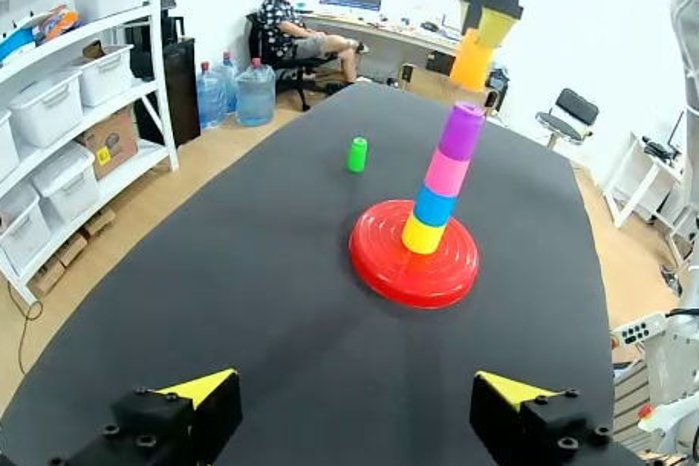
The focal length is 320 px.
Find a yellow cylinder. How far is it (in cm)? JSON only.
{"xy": [422, 237], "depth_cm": 37.7}
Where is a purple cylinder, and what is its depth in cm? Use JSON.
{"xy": [464, 126], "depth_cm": 27.1}
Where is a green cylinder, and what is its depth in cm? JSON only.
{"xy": [358, 148], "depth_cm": 50.6}
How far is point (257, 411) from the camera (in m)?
0.265
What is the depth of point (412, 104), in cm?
81.0
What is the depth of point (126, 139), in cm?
126.5
